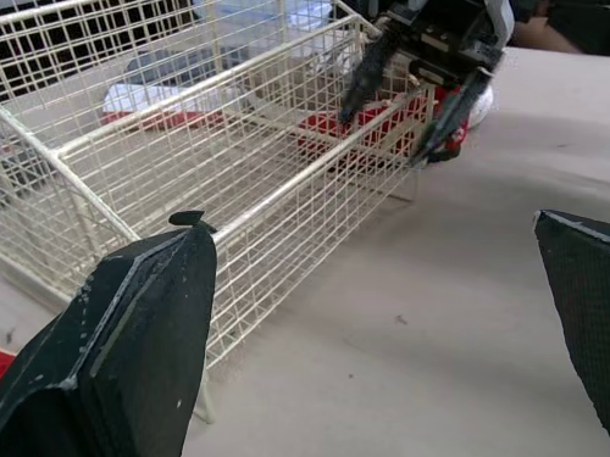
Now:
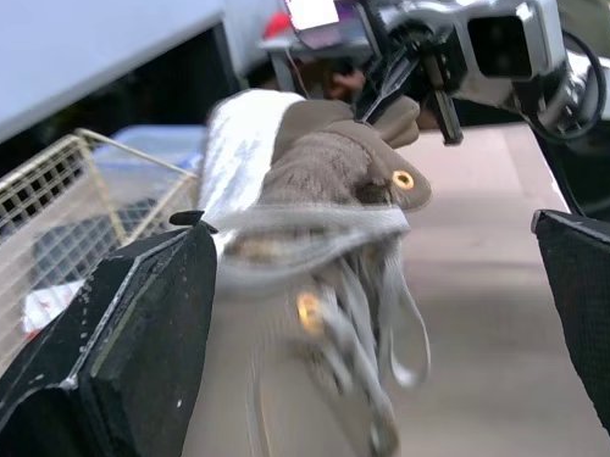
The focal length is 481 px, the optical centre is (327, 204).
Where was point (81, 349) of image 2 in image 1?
on the gripper
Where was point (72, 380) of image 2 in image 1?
on the gripper
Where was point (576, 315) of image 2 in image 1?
on the gripper
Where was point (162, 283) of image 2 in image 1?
on the gripper
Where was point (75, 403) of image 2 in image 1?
on the gripper
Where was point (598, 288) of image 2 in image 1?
on the gripper
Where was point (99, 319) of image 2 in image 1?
on the gripper
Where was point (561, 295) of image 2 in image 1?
on the gripper
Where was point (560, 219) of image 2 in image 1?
on the gripper
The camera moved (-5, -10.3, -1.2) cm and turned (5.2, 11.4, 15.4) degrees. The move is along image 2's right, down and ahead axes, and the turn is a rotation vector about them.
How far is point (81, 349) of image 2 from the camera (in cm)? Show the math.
Same point in image 1: it moves with the camera, so can't triangulate
Depth ≈ 5.9 cm
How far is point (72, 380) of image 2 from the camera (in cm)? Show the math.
Same point in image 1: it moves with the camera, so can't triangulate
Depth ≈ 5.5 cm
